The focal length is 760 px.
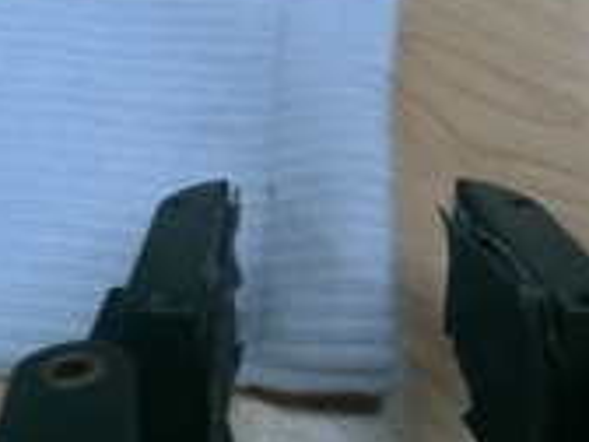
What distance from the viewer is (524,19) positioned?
14.3 cm

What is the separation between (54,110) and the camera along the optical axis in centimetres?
12.6

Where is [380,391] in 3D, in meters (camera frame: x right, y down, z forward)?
(0.012, 0.025, 0.112)

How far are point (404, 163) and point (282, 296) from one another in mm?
32

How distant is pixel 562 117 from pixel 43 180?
8.9cm

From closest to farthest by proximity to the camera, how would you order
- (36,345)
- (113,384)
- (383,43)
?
(113,384) → (36,345) → (383,43)

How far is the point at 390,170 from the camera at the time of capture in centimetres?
12.7

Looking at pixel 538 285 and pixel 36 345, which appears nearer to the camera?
pixel 538 285

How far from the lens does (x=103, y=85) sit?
0.424 feet

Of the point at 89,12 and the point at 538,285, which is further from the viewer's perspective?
the point at 89,12

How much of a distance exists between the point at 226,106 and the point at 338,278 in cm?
3.6

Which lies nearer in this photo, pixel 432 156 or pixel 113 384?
pixel 113 384

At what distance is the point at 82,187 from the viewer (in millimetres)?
121

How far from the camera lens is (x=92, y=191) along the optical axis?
121mm

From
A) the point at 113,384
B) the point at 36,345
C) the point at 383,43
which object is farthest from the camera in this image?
the point at 383,43

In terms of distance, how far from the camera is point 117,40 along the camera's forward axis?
0.436 feet

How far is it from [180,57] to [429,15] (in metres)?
0.05

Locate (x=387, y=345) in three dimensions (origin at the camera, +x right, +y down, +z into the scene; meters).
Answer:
(0.014, 0.018, 0.113)

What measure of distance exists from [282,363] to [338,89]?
47mm

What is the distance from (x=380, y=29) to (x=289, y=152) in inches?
1.16

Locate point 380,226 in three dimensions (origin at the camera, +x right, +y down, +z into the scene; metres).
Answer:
(0.013, 0.001, 0.119)

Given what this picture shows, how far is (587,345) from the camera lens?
0.07 metres

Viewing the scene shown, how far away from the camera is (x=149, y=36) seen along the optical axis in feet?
0.44
